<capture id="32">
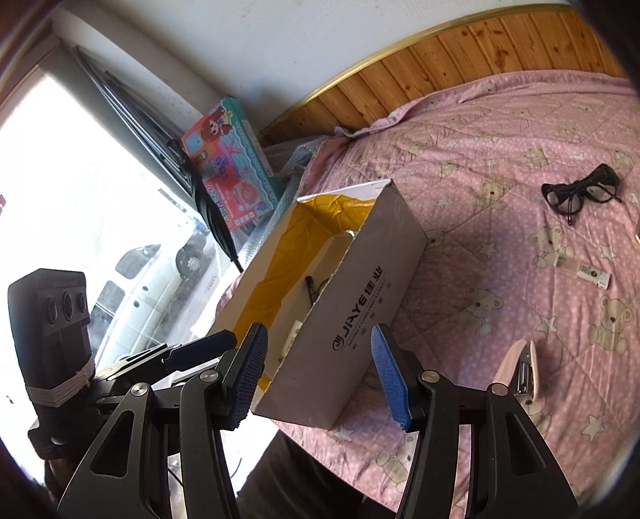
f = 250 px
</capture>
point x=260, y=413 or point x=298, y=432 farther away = point x=298, y=432
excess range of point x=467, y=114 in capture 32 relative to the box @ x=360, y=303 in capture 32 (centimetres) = 16.0
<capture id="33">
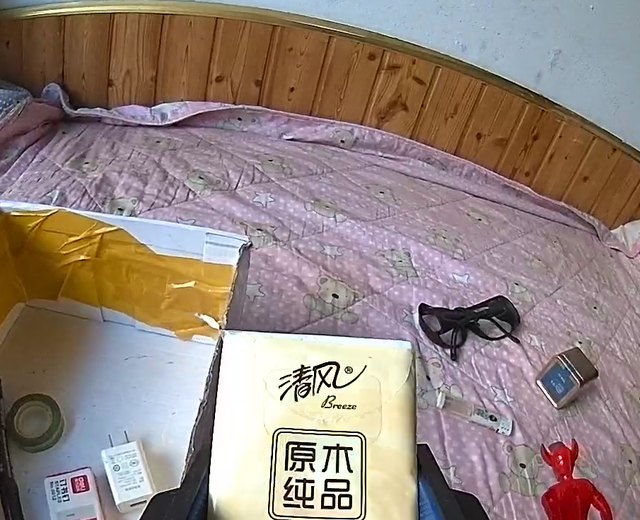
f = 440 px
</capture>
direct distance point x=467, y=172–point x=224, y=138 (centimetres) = 44.7
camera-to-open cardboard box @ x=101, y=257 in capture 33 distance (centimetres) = 32.2
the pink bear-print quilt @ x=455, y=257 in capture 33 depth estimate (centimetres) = 59.5
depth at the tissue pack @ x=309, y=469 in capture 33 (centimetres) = 9.2
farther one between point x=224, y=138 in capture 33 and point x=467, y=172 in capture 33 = point x=467, y=172 in capture 33
